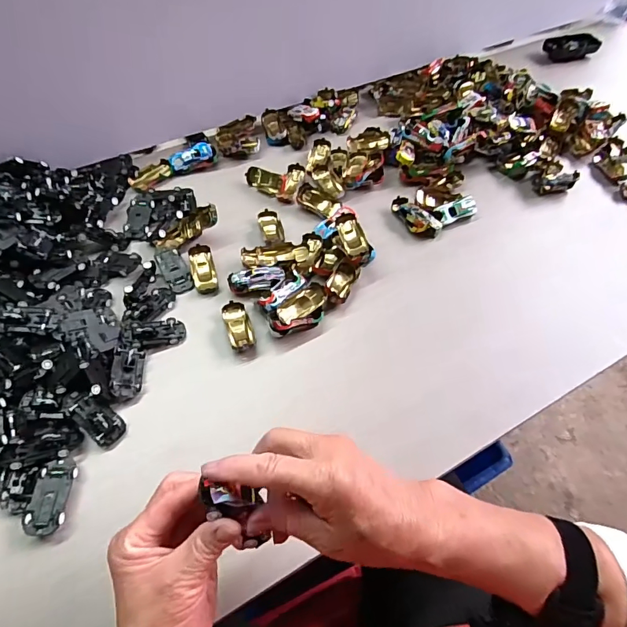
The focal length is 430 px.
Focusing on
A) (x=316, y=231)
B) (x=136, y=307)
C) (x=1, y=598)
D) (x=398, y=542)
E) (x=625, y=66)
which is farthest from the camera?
(x=625, y=66)

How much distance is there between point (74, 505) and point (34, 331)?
0.586 feet

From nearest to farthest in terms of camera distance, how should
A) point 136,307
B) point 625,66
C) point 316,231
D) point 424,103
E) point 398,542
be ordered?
point 398,542 < point 136,307 < point 316,231 < point 424,103 < point 625,66

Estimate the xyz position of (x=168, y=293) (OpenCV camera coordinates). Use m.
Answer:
(-0.172, -0.024, 0.514)

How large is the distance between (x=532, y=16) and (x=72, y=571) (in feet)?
3.92

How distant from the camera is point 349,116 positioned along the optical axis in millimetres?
705

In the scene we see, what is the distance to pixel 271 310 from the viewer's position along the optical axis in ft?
1.58

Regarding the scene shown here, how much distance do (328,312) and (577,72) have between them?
720mm

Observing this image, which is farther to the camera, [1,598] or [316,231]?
[316,231]

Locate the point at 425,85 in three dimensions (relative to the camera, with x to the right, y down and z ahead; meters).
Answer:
(0.197, -0.402, 0.764)

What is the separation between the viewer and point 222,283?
531mm

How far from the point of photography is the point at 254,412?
450 millimetres

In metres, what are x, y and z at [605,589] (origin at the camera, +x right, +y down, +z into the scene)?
(0.181, 0.171, 0.269)

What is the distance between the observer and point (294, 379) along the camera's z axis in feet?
1.55

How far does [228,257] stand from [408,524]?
0.39 meters

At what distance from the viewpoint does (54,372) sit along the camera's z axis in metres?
0.43

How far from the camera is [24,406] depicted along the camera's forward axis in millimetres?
414

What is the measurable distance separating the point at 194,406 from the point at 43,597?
0.19 m

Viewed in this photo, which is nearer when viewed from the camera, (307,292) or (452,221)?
(307,292)

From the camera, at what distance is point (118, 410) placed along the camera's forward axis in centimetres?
43.5

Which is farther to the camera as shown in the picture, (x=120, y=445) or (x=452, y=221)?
(x=452, y=221)

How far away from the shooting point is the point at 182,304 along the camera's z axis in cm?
51.1

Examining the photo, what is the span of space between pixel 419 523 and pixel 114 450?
0.30m
